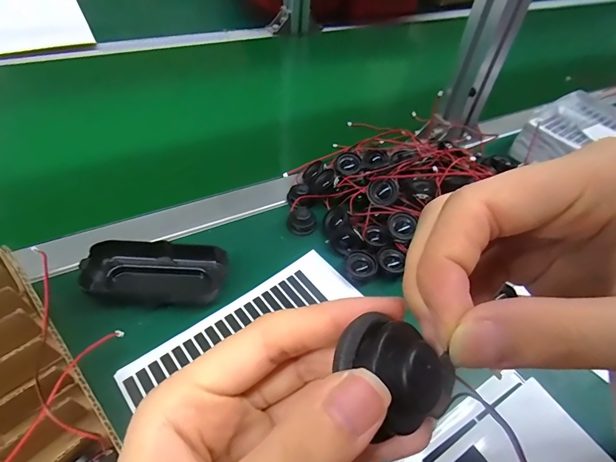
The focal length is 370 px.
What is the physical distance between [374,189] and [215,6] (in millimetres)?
926

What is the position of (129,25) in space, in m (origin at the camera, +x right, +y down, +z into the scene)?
(-0.513, -0.590, 1.060)

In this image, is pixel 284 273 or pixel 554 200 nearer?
pixel 554 200

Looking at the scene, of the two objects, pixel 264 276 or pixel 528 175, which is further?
pixel 264 276

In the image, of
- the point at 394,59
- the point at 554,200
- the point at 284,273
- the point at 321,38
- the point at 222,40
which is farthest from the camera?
the point at 394,59

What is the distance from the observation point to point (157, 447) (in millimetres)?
93

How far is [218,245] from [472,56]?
35.1 centimetres

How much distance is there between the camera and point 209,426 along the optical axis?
103 mm

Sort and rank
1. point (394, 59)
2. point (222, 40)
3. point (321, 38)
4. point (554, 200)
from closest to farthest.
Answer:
1. point (554, 200)
2. point (222, 40)
3. point (321, 38)
4. point (394, 59)

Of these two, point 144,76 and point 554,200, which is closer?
point 554,200

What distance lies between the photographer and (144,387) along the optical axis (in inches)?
10.04

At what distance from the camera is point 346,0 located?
33.25 inches

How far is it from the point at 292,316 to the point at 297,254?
0.250 metres

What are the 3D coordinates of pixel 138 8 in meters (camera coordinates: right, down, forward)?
(-0.474, -0.623, 1.034)

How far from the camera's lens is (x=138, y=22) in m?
1.054

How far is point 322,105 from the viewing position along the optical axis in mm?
896

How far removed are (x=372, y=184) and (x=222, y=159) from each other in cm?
61.2

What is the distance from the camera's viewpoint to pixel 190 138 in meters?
0.859

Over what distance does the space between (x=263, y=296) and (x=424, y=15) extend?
3.036 ft

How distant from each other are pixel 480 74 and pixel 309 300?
1.074ft

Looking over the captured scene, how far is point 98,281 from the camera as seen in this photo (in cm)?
30.6

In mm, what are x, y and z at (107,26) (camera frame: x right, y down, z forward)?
(-572, -582, 1053)

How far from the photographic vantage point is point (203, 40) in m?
0.717
